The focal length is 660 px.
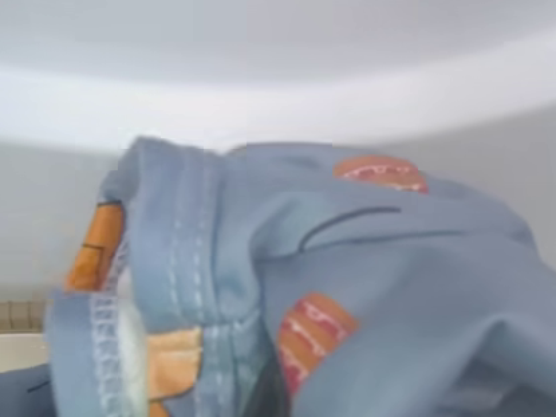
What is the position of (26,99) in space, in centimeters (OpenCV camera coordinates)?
(-7.0, -3.0, 19.0)

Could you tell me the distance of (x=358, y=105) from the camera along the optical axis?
19.5cm

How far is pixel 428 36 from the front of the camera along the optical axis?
0.183m

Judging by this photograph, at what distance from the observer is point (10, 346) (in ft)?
0.838

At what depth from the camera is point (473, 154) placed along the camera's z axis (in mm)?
203

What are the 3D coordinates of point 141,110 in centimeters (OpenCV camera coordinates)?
(-4.0, -2.8, 19.7)

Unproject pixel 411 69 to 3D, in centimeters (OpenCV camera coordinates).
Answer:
(3.9, -4.0, 19.0)

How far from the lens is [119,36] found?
18.1 centimetres

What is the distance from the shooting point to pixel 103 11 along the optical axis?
0.175 meters

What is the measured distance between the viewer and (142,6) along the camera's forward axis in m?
0.174

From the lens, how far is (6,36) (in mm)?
178

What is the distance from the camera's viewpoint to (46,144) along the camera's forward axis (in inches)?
7.65
